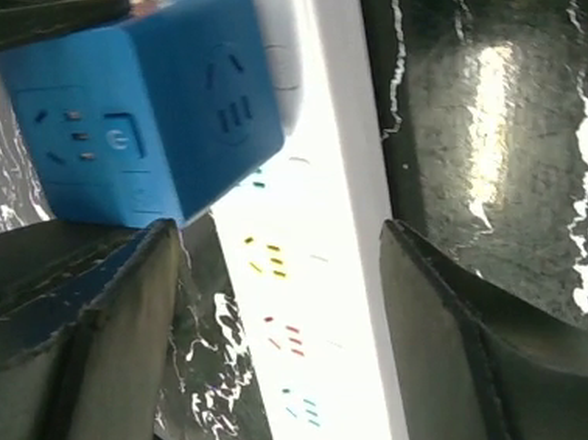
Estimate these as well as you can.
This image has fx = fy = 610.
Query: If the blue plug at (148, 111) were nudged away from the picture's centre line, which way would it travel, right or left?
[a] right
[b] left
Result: b
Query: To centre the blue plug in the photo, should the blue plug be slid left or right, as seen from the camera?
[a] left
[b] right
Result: b
